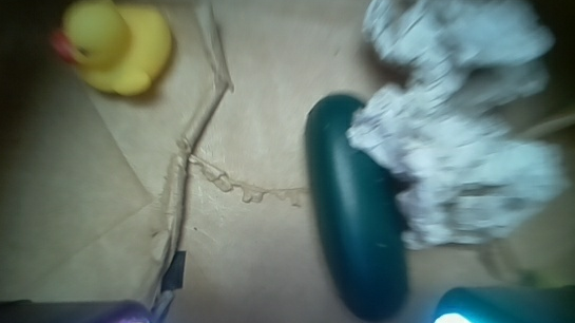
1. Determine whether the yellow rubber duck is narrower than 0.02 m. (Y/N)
N.
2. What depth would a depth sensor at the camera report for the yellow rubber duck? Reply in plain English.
0.106 m from the camera.
